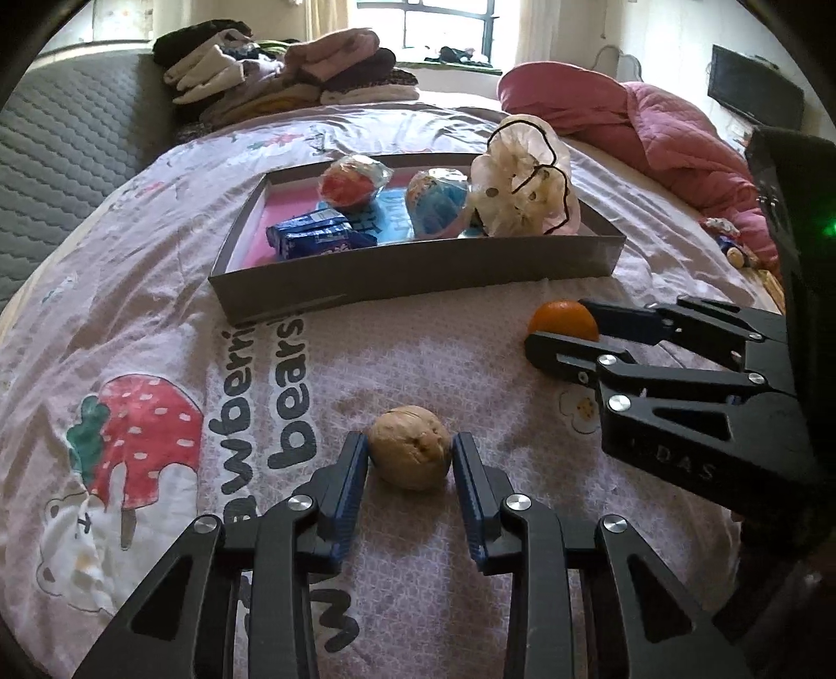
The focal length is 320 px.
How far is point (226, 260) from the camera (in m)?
0.190
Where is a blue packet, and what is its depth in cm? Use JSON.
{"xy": [317, 242], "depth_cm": 19.7}
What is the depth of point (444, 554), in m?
0.105
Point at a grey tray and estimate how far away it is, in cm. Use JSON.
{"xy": [419, 271], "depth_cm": 19.0}
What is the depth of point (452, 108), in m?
0.691
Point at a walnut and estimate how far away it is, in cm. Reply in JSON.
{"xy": [409, 453], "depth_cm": 11.4}
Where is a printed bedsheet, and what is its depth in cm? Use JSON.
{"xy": [155, 325], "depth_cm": 18.3}
